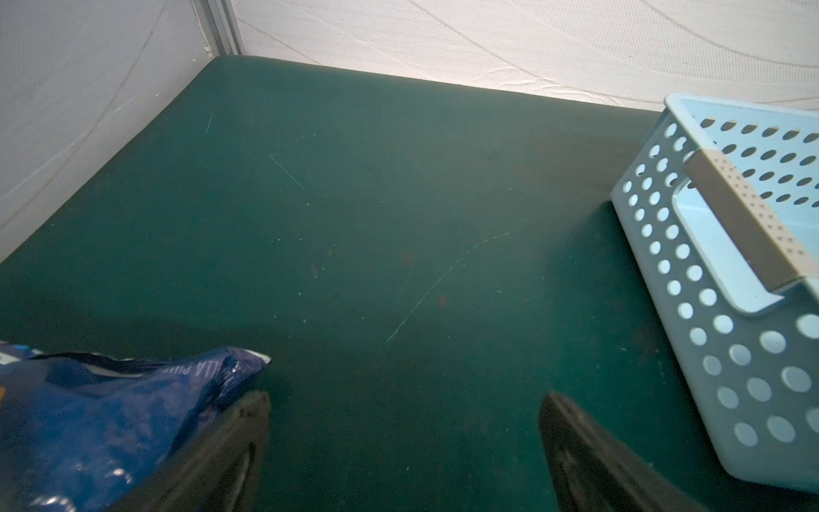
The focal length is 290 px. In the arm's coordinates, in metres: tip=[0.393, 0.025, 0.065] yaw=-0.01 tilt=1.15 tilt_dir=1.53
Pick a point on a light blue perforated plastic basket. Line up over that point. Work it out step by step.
Light blue perforated plastic basket: at (743, 331)
Spot straight below the gripper: (396, 437)
Offset right in the picture ≈ 0.161 m
Offset up in the picture ≈ 0.036 m
Picture right, in the arm's axes = (cos(yaw), sin(yaw)) = (cos(-0.01), sin(-0.01)) = (1.000, -0.010)
Picture up, in the arm's axes = (-sin(yaw), cos(yaw)) = (0.010, 1.000)
Move = offset right × picture right + offset up × picture up = 0.161 × (1.000, -0.010) + 0.036 × (0.010, 1.000) = (0.161, 0.034) m
New position = tip + move = (0.393, 0.025) + (0.161, 0.034) = (0.554, 0.059) m
Length of the move = √(0.161² + 0.034²) = 0.165 m
Lined up to begin with (within 0.02 m)? 0.165 ≥ 0.02, so no
